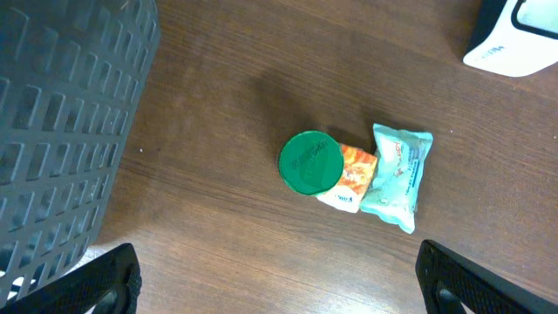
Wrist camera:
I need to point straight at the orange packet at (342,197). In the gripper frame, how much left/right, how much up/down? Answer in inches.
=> Right by 3.0 in, down by 4.8 in
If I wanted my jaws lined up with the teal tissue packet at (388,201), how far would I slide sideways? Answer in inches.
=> Right by 5.1 in
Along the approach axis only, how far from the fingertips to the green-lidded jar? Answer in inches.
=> 7.3 in
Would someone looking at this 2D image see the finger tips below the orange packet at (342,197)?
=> Yes
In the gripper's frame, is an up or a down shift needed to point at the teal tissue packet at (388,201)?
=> Down
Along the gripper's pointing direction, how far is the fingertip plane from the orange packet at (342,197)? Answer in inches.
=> 8.5 in
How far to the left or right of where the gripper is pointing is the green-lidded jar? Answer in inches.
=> Right by 1.2 in
